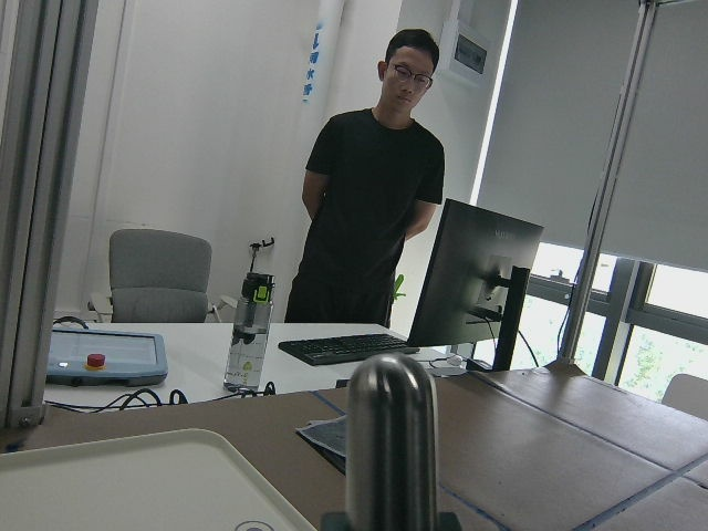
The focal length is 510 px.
From where the picture was taken, pixel <301, 38> is about 2.8 m away.
The z-distance from the camera to pixel <455, 318> is 1.2 m.
Looking through the camera, pixel <630, 91> is about 1.2 m away.
The estimated depth of pixel <558, 448> from the camera is 0.8 m.
In camera coordinates, pixel <547, 393> has a depth of 1.0 m.
